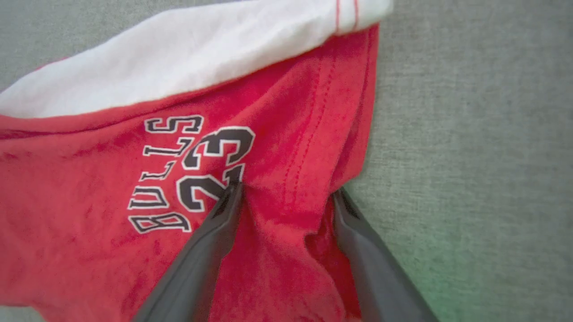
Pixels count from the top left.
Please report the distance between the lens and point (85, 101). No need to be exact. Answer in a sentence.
The depth of point (85, 101) is 13 cm.
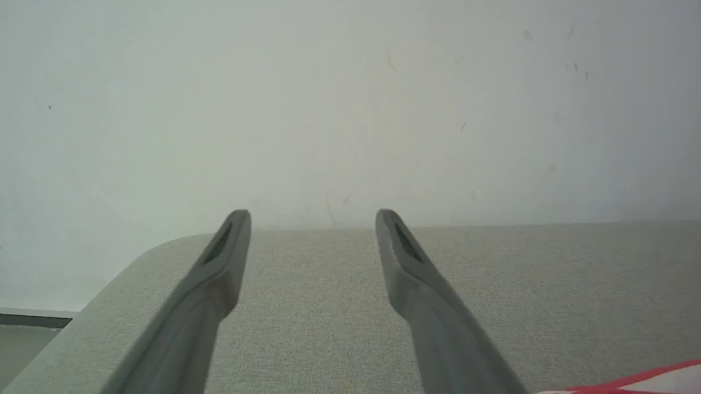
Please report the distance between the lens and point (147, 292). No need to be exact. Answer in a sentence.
The depth of point (147, 292) is 38 cm.
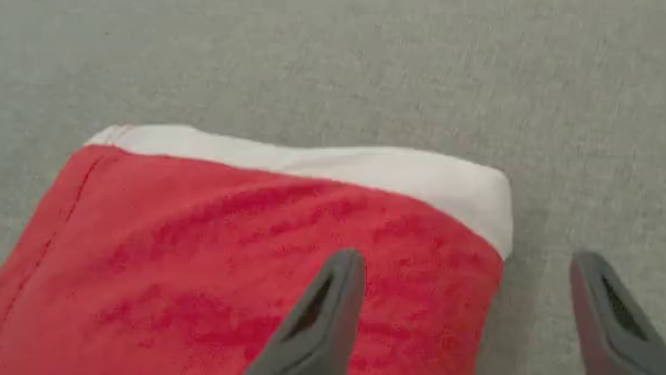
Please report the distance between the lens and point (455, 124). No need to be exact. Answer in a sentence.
The depth of point (455, 124) is 23 cm.
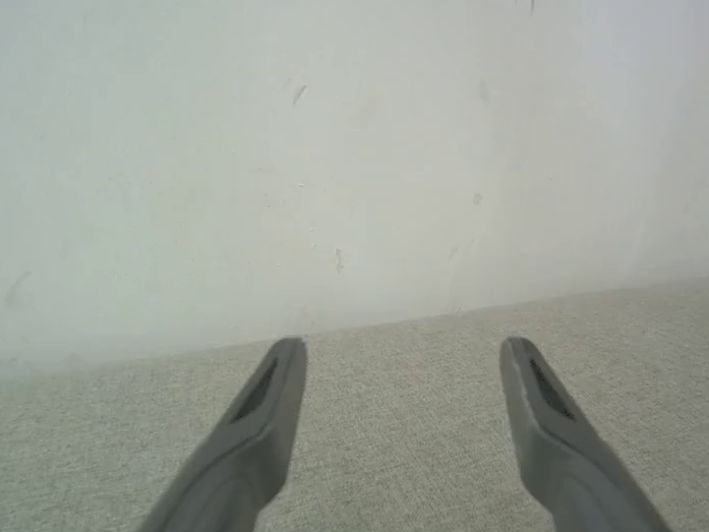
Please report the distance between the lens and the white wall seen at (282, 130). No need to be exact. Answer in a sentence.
The depth of the white wall seen at (282, 130) is 38 cm.
